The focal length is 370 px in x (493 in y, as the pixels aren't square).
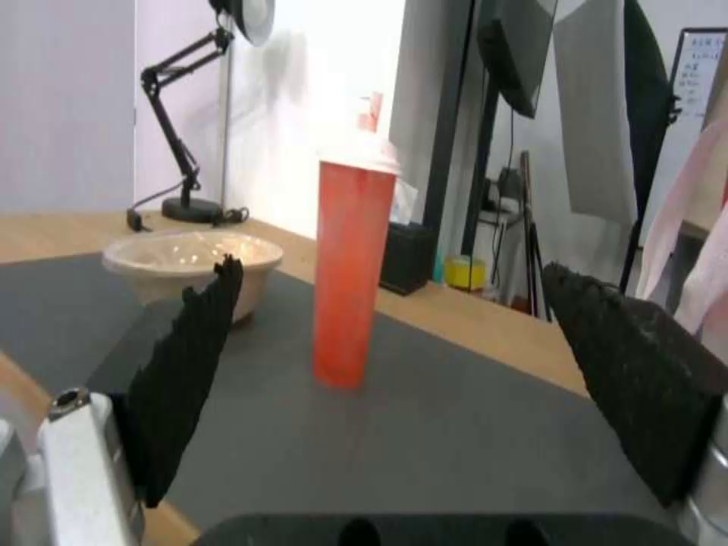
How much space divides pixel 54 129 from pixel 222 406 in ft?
3.597

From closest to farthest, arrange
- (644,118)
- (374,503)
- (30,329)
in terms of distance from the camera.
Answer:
(374,503), (30,329), (644,118)

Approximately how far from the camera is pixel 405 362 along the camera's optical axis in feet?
1.646

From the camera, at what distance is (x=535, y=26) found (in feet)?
3.457

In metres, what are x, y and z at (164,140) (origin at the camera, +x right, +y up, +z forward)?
(-0.649, 0.315, 1.186)

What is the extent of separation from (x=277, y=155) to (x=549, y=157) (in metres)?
2.226

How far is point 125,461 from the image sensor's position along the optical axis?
0.248 ft

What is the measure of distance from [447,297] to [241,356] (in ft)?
1.526

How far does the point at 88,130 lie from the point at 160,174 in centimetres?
21.4

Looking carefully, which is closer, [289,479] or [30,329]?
[289,479]

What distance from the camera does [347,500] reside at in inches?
11.84

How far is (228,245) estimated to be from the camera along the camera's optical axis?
530 millimetres

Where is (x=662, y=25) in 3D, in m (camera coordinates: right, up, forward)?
(1.767, 1.088, 2.164)

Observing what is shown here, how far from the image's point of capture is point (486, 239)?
1756mm

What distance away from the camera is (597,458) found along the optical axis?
402 millimetres

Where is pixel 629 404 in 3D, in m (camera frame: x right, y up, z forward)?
(0.066, -0.025, 0.091)

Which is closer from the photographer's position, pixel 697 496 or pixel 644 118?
pixel 697 496

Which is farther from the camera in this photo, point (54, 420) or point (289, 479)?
point (289, 479)

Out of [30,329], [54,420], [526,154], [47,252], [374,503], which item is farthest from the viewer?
[526,154]

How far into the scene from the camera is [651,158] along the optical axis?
149.6cm

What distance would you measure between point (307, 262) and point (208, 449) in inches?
19.86

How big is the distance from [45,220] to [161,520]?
69.0 cm

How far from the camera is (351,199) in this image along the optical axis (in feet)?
1.117
